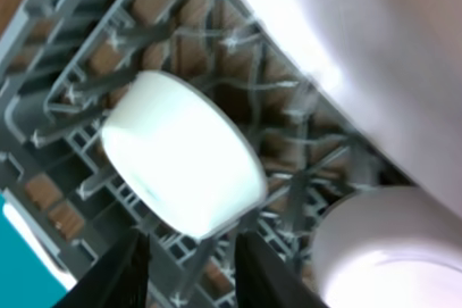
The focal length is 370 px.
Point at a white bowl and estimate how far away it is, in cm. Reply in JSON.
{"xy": [182, 155], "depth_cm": 23.0}
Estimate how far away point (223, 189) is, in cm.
22.8
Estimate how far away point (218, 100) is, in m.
0.308
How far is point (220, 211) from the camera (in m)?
0.236
